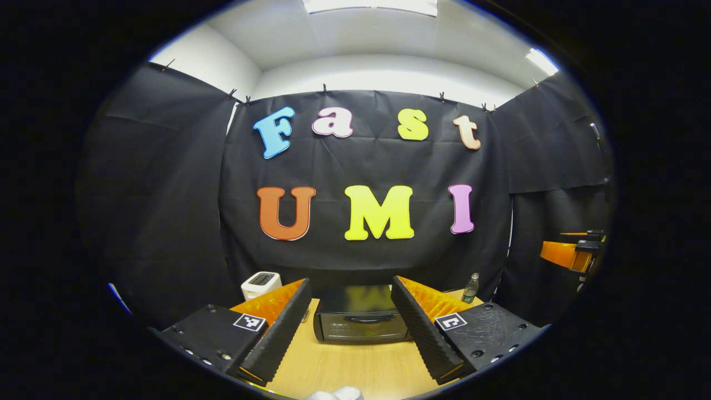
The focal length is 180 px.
Which sits closer to the camera, the bottle near (470,287) or the oven near (361,320), in this frame? oven
How much distance lies between the oven near (361,320) and the bottle near (470,287), point to point? Give it in inches. Digits only. 17
Depth to pixel (324,248), please. Give it in inches. Digits only. 31
Find the distance between pixel (385,329) and the camera. Give it in inches. Digits only. 15
Camera-to-pixel (341,234) range? Give it in inches. Digits only. 31
I want to know how far pixel (427,166) is from the camera. Give it in inches. Digits only. 33
Which one's nearer, pixel (418,301) or pixel (449,145)? pixel (418,301)
